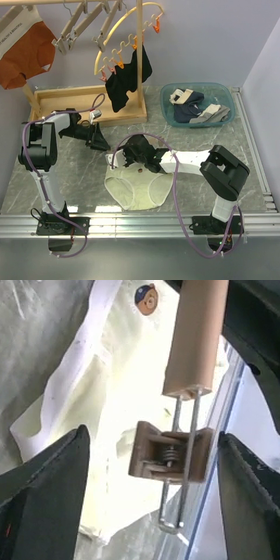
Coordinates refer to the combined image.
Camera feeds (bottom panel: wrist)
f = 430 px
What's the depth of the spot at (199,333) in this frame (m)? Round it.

That's 0.16 meters.

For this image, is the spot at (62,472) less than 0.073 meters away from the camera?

Nope

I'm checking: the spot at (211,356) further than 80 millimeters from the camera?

Yep

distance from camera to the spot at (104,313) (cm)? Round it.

Approximately 25 centimeters.

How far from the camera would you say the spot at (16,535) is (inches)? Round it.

It's roughly 3 inches from the lens.

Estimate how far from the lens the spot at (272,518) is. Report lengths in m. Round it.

0.08 meters.

